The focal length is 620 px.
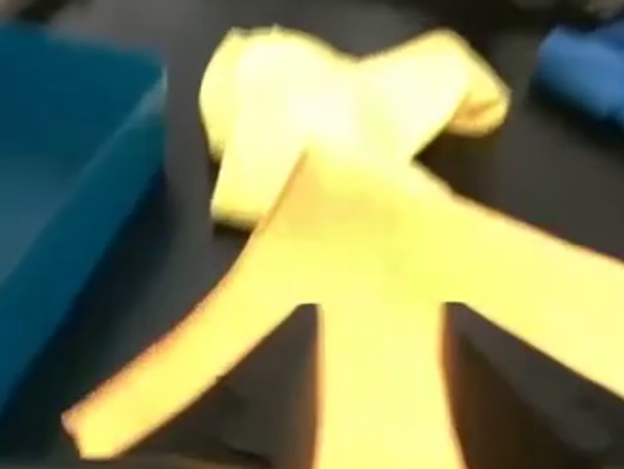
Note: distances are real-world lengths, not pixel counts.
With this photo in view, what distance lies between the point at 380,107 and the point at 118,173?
16.6 centimetres

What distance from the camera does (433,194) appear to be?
36.6cm

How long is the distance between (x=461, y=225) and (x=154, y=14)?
334 mm

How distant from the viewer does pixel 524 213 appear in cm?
38.9

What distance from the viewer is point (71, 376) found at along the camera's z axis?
0.967 ft

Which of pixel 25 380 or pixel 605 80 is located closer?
pixel 25 380

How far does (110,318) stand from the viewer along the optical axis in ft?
1.05

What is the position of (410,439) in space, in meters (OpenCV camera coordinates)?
(0.045, 0.094, 0.281)

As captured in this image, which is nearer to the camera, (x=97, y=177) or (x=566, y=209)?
(x=97, y=177)

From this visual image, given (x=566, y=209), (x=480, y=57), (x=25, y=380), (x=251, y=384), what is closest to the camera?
(x=251, y=384)

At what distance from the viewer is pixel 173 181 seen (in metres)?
0.39

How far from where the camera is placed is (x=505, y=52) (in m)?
0.52

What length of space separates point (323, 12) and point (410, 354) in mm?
353

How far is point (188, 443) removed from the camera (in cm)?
6.1

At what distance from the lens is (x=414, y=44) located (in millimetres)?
493

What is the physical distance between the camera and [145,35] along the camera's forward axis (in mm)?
504

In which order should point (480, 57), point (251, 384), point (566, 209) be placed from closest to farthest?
point (251, 384)
point (566, 209)
point (480, 57)

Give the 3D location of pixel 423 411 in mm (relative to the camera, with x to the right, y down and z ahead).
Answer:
(53, 84, 291)

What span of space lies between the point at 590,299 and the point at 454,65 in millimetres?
199

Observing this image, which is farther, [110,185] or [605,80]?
[605,80]

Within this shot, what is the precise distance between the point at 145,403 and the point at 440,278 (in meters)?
0.17

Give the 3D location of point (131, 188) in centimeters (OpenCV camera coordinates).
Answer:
(-10.4, -2.6, 35.8)

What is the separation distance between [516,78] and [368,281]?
0.841 feet
